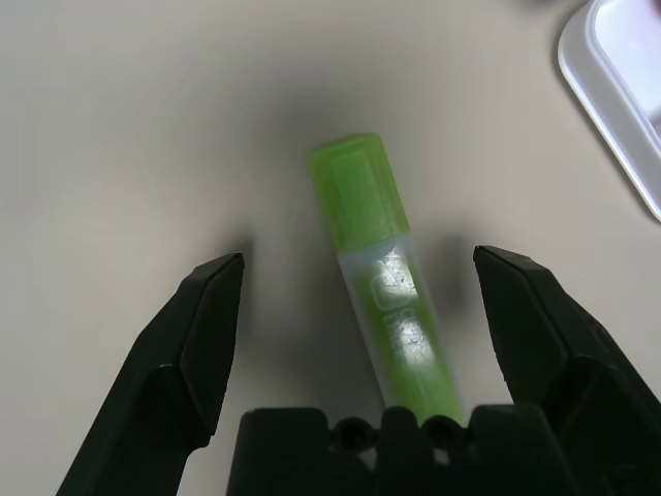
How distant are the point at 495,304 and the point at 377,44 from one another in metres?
0.09

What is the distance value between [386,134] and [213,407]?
3.82 inches

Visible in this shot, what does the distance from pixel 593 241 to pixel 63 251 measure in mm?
179

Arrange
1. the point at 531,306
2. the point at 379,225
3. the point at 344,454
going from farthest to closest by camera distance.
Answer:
the point at 379,225 → the point at 531,306 → the point at 344,454

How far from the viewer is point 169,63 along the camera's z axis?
5.34 inches

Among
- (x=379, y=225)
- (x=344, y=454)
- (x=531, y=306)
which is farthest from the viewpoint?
(x=379, y=225)

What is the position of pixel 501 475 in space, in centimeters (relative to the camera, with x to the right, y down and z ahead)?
(2.3, 3.1, 5.6)

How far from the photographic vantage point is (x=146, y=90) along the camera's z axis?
0.446ft

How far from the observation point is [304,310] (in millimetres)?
137

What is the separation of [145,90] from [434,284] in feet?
0.38

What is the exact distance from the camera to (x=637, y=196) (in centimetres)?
13.5

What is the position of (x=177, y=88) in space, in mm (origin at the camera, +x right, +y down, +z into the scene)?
(-52, -55, 136)

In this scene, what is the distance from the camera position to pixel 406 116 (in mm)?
135

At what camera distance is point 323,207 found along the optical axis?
0.425 ft

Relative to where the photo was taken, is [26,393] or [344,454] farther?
[26,393]

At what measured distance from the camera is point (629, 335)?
0.444ft

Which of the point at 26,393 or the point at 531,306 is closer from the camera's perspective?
the point at 531,306

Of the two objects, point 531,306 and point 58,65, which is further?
point 58,65

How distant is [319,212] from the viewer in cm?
13.6

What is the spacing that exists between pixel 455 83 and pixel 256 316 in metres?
0.10

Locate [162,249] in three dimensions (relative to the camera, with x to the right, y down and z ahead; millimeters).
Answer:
(-57, -1, 137)

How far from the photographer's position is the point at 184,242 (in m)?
0.14

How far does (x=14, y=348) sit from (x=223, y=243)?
3.18 inches
